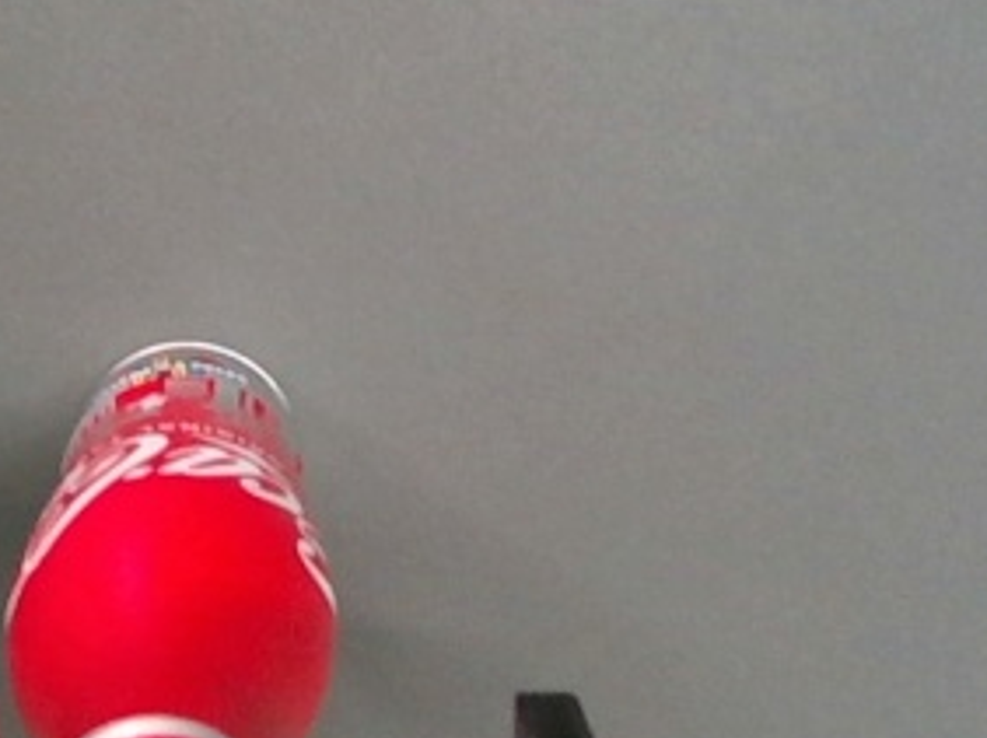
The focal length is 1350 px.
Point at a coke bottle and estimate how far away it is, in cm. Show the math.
Location: (169, 603)
Edge pixels: (19, 692), (323, 692)
Size in pixels = 323 − 19 = 304 px
Actual size ≈ 4.1 cm
Depth = focal length × actual size ÷ size in pixels = 1350 × 4.1 ÷ 304 = 18.2 cm
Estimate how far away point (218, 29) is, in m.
0.299
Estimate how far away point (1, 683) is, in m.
0.316
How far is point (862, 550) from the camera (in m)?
0.336
